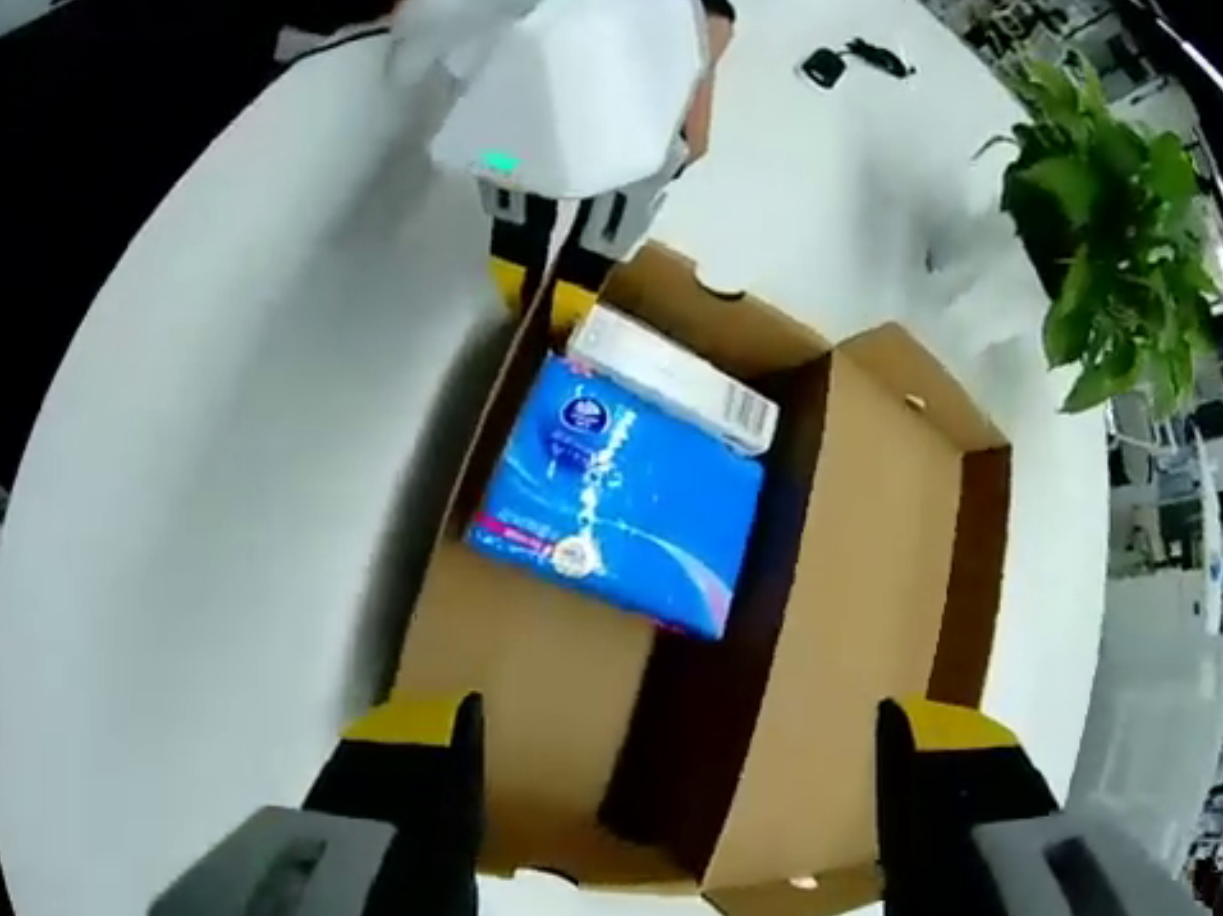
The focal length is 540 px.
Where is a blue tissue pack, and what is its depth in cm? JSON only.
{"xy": [615, 500], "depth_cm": 25.0}
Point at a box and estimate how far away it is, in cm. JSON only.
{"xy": [725, 756], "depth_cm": 23.3}
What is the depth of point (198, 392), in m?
0.216
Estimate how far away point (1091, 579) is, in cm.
62.9
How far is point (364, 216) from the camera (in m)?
0.275
